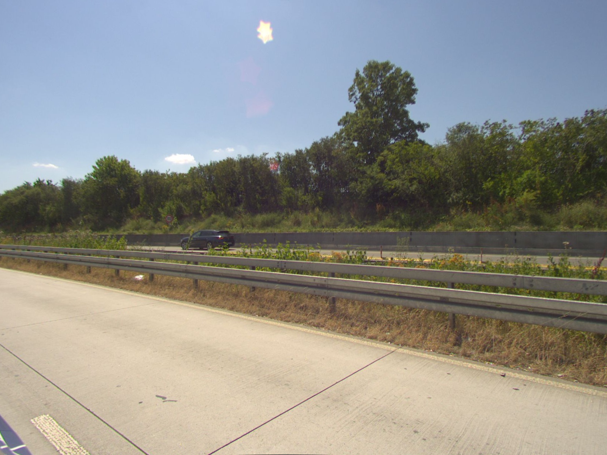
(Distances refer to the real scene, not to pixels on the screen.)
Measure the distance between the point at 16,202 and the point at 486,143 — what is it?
192 ft

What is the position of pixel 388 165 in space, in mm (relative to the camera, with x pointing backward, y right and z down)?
(-28113, 6245, -4437)

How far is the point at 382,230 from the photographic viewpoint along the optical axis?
22.6 meters

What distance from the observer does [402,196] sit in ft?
81.5

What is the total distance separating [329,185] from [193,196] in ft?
48.1

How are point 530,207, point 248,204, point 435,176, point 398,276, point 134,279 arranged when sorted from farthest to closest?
point 248,204, point 435,176, point 530,207, point 134,279, point 398,276

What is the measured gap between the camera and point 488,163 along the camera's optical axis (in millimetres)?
23030

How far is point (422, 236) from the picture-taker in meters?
21.2

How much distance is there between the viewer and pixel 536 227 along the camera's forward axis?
1875 cm

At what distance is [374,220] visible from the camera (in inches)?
965

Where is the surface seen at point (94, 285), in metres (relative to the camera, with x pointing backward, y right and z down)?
(-10.42, -5.89, 1.59)

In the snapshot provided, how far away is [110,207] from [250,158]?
2080 centimetres

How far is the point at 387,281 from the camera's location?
678 centimetres

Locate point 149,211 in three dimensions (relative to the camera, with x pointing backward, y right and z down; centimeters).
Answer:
(-4019, -1663, -174)

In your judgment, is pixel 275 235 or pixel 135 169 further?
pixel 135 169

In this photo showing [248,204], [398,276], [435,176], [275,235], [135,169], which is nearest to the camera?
[398,276]

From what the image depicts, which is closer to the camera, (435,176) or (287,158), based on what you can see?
(435,176)

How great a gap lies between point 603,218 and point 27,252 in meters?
26.8

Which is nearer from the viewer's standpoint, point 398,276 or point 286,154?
point 398,276

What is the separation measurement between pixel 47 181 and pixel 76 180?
16317 millimetres

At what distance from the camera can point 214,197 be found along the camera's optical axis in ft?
115

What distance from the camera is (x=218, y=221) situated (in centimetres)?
3251

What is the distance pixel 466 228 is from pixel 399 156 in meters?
6.64
